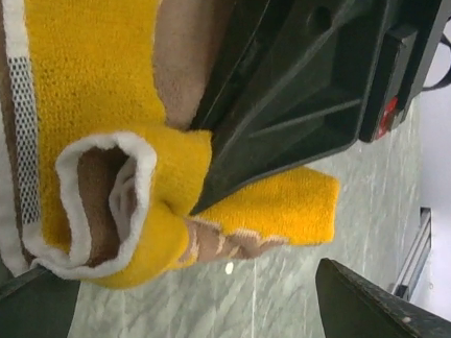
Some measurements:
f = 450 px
Relative to the jaws, the side-to-side position of the towel @ (89, 76) is 3.2cm to the left.
Along the tool axis, the towel @ (89, 76) sits beyond the tool tip by 3.9cm.
